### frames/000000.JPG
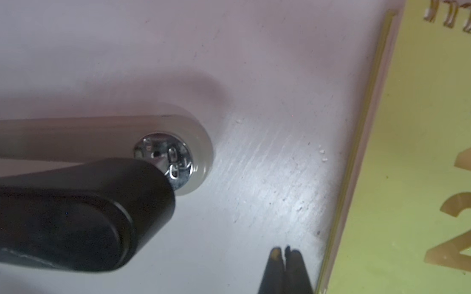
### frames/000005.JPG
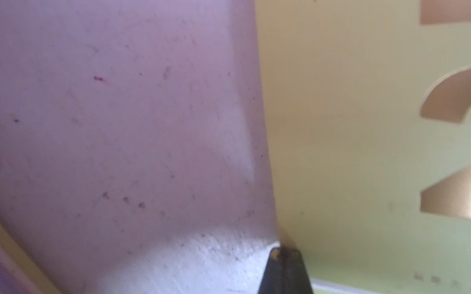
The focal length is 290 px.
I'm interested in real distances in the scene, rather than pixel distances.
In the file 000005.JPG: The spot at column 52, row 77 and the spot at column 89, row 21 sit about two centimetres from each other.
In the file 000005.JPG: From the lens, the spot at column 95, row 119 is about nine centimetres away.
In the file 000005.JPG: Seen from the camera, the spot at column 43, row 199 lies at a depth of ten centimetres.
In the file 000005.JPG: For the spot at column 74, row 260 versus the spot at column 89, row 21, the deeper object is the spot at column 74, row 260.
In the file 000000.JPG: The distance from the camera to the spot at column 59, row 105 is fifteen centimetres.
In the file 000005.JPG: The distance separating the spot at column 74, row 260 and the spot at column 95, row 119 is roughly five centimetres.
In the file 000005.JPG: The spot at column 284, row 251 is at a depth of nine centimetres.
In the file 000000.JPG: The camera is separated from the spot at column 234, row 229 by sixteen centimetres.
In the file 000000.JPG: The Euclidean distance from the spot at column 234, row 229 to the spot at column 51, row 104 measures ten centimetres.
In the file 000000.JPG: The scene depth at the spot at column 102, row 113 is fifteen centimetres.
